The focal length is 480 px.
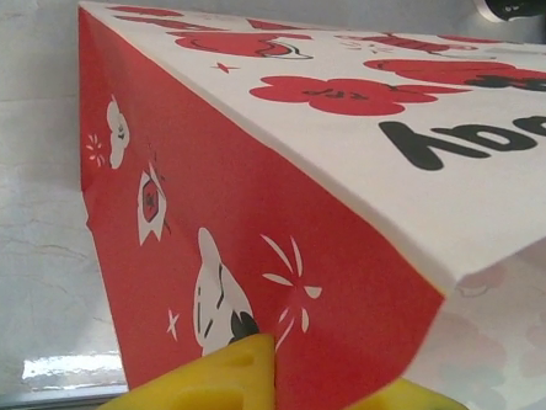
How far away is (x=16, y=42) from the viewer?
0.270 metres

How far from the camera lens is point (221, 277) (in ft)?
0.336

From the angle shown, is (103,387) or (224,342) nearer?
(224,342)

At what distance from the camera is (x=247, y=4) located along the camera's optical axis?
33.5cm

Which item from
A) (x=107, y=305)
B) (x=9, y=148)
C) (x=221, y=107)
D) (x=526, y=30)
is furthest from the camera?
(x=526, y=30)

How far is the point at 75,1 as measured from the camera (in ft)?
0.931

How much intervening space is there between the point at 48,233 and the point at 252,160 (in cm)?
24.0

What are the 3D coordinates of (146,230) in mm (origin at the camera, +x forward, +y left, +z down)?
(155, 40, 8)

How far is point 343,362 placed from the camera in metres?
0.062

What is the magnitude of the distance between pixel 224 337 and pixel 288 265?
0.039m

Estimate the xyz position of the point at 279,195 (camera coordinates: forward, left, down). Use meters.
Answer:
(0.074, -0.001, -0.002)

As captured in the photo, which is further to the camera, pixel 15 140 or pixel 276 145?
pixel 15 140

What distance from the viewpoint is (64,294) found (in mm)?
288

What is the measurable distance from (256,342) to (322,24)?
0.324 m

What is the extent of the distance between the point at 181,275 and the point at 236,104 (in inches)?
2.16

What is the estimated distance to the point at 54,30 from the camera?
279 mm

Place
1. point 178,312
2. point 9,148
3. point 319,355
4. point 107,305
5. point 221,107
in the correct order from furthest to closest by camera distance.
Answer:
point 107,305 → point 9,148 → point 178,312 → point 221,107 → point 319,355

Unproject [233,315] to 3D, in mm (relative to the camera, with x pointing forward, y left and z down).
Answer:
(100, 8, 22)

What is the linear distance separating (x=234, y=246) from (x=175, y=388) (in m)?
0.030

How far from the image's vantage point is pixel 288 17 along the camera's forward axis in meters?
0.349

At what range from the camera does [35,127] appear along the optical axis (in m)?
0.277

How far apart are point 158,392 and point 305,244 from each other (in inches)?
1.17

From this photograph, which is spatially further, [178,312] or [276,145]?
[178,312]
